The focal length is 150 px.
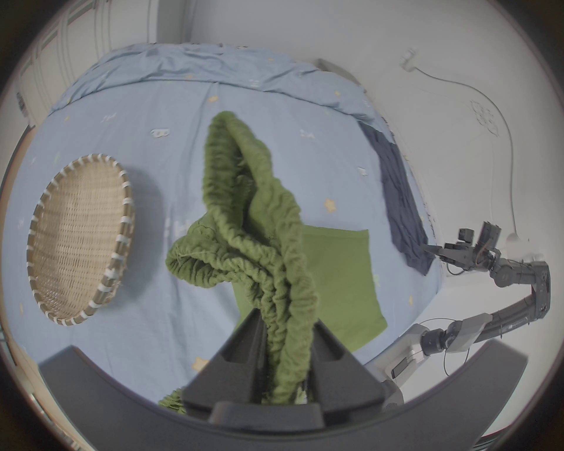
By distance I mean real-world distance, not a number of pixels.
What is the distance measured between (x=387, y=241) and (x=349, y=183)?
21.7cm

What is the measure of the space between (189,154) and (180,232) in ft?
0.569

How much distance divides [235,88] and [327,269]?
2.010ft

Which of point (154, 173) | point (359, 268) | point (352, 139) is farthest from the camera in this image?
point (352, 139)

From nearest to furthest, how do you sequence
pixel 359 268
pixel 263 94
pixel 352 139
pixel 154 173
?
pixel 154 173 → pixel 359 268 → pixel 263 94 → pixel 352 139

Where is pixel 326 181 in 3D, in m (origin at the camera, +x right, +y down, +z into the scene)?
(0.120, -0.118, 0.391)

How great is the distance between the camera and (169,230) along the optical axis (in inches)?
8.96

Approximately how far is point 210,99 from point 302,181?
370 mm

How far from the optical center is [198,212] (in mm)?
255

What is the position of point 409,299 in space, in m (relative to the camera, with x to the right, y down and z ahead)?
(0.443, 0.257, 0.397)

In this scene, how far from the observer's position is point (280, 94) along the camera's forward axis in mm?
457

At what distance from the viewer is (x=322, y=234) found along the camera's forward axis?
1.006ft

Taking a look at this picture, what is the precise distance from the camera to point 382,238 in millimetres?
416

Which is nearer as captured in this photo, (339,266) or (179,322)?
(179,322)

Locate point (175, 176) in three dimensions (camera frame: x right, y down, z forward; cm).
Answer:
(-20.9, -9.8, 25.5)

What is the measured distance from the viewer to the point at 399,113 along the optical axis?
699 millimetres

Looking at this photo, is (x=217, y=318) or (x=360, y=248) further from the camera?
(x=360, y=248)

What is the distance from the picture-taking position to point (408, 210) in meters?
0.509

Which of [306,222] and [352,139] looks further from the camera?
[352,139]

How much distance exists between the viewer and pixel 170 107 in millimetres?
291

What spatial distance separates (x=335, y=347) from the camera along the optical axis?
0.052m

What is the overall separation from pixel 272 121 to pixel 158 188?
0.349 metres

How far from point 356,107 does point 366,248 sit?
0.679 metres
